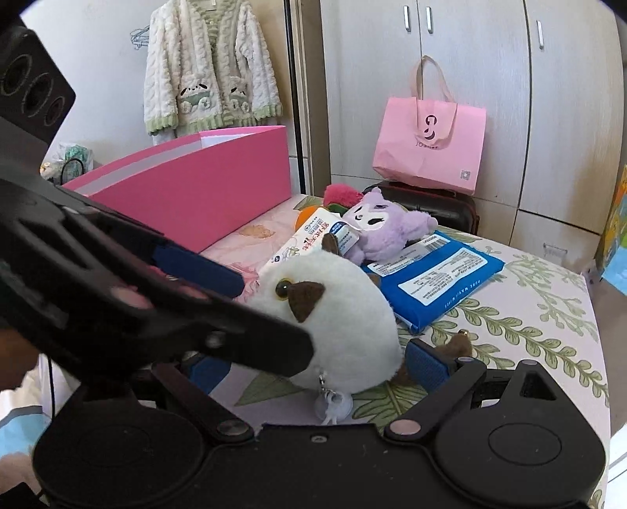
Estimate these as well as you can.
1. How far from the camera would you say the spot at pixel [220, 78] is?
86.8 centimetres
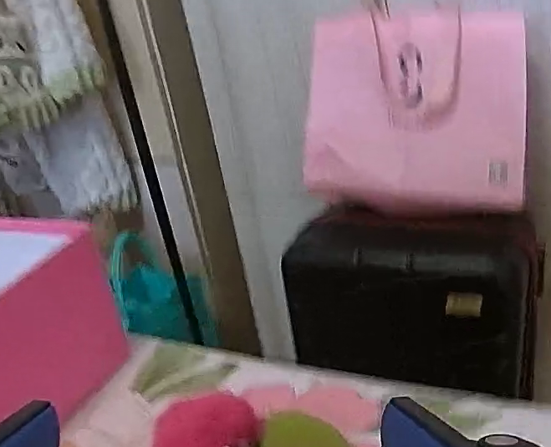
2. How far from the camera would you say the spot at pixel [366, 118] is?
84.1 centimetres
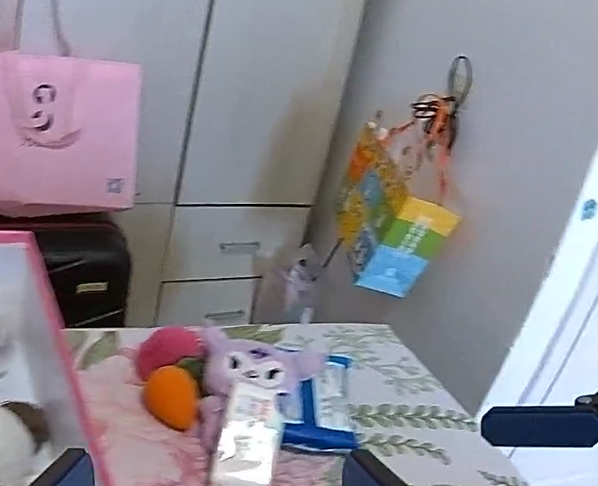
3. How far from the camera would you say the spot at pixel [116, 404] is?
45.7 centimetres
